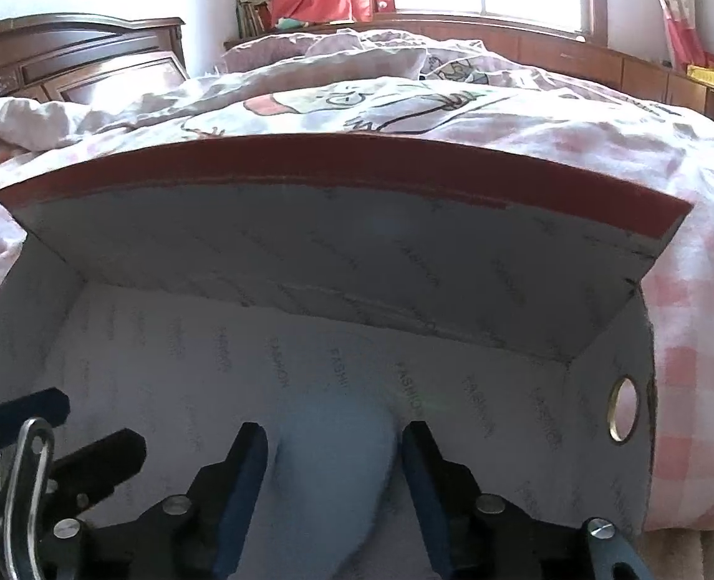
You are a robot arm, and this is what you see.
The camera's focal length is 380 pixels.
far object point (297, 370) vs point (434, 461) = point (297, 370)
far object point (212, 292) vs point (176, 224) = point (212, 292)
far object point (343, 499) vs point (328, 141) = point (343, 499)
